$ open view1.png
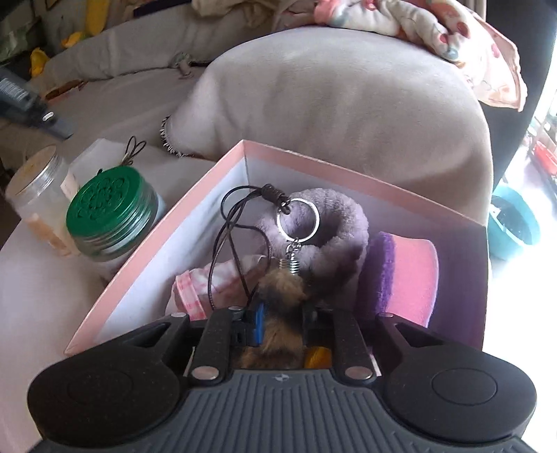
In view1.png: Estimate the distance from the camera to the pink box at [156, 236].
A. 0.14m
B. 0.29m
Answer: A
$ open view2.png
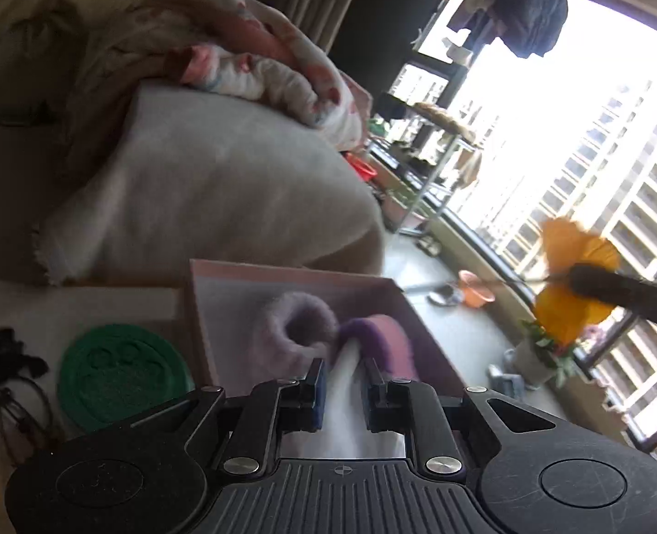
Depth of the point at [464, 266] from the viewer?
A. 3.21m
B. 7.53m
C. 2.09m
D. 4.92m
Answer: C
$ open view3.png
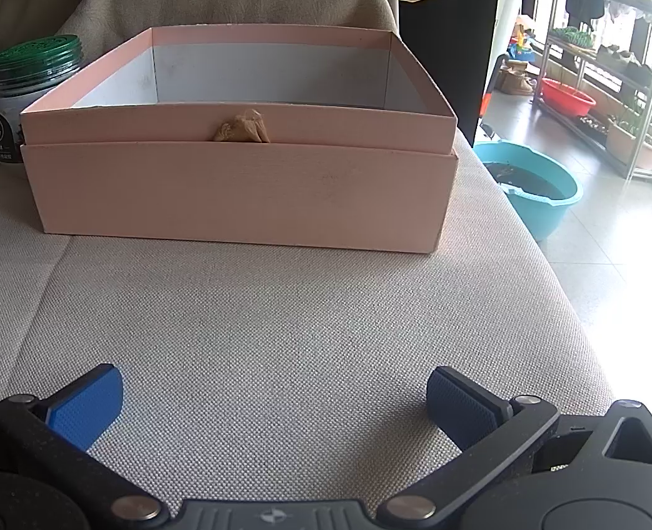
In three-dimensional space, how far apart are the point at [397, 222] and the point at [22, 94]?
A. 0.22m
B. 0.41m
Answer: A
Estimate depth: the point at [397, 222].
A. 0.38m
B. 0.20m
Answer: B
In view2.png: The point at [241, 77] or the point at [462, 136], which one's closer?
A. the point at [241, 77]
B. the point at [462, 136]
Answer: A
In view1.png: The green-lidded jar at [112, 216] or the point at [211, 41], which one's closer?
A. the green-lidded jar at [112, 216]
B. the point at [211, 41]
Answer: A
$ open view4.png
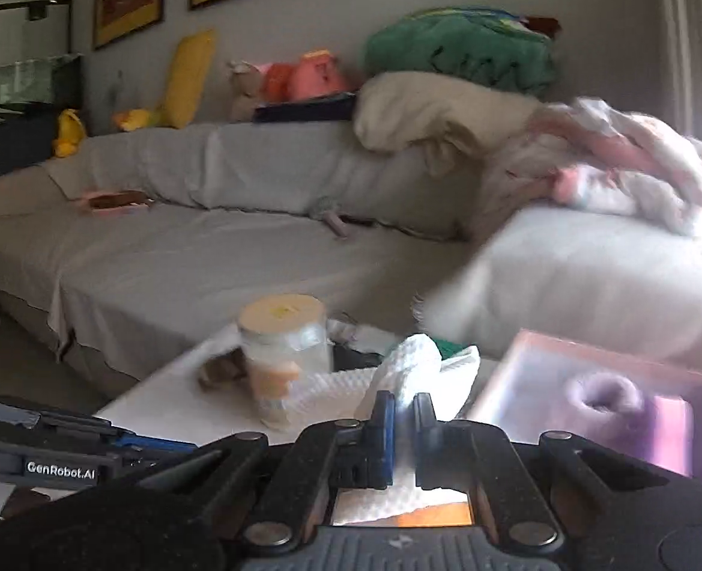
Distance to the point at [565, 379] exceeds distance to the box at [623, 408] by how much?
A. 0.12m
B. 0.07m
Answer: B
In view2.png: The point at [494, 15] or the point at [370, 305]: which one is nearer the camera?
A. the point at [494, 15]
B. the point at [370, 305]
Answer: B
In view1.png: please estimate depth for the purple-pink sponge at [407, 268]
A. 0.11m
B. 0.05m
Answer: A
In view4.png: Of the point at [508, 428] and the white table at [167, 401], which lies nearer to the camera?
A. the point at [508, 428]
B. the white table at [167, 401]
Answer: A
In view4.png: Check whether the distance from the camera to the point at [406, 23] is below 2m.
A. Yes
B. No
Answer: A
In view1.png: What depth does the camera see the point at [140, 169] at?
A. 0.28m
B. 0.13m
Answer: A
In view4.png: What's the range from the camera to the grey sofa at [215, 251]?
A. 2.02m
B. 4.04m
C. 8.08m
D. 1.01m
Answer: D
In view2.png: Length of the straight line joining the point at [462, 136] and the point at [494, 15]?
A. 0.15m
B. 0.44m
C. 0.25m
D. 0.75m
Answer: D
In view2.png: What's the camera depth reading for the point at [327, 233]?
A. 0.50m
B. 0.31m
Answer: B
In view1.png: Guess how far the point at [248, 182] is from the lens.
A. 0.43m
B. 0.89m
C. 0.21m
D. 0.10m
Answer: C
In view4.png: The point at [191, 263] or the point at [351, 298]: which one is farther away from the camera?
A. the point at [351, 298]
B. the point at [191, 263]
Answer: B
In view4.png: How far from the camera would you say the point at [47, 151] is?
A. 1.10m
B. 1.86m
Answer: B
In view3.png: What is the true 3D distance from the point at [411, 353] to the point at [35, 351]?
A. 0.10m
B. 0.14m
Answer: B
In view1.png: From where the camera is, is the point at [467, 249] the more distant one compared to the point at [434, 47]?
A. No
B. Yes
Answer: A
